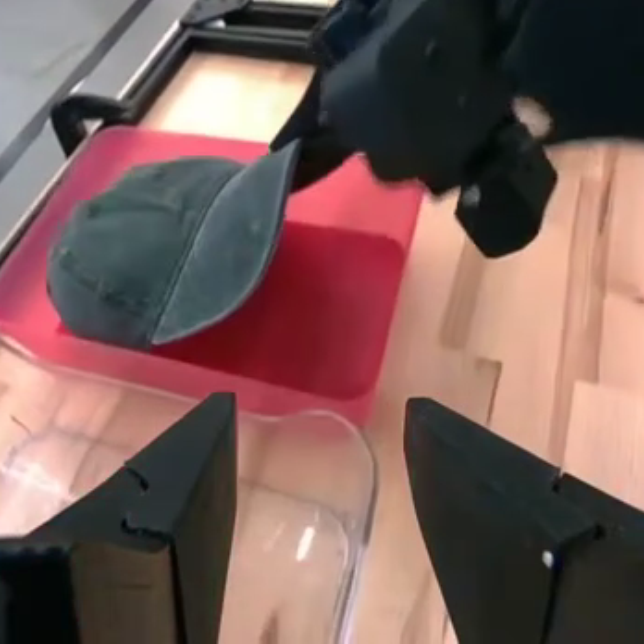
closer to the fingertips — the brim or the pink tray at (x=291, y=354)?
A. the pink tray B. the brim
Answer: B
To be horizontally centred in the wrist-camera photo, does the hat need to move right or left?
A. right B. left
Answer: A
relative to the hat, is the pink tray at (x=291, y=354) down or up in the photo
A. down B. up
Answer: A
